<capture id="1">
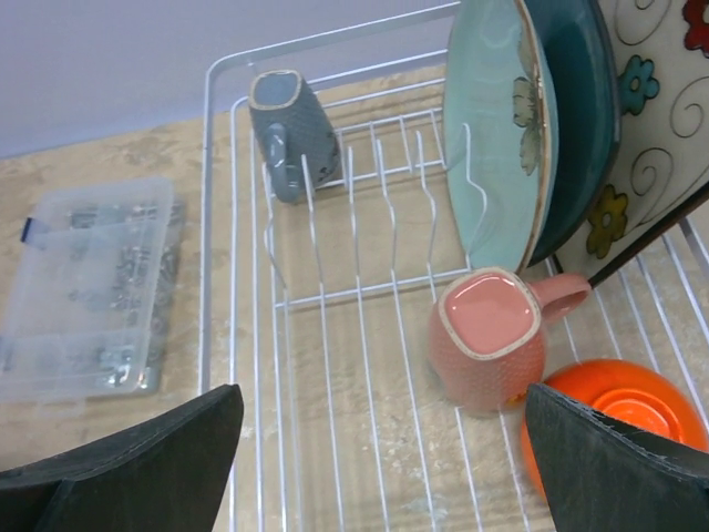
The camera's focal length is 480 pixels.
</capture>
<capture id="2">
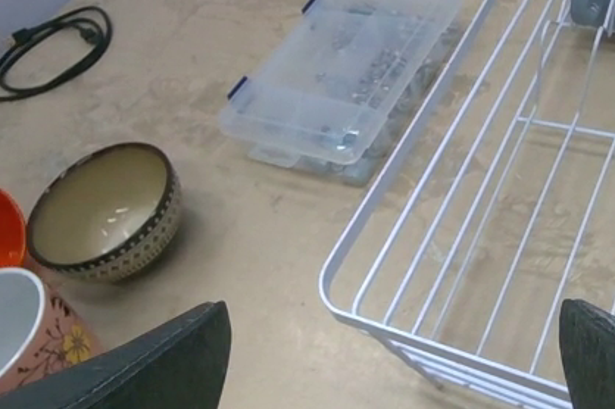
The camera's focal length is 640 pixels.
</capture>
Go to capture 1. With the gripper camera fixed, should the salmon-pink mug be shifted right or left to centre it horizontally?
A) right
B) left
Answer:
B
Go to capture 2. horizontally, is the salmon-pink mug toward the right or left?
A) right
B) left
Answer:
B
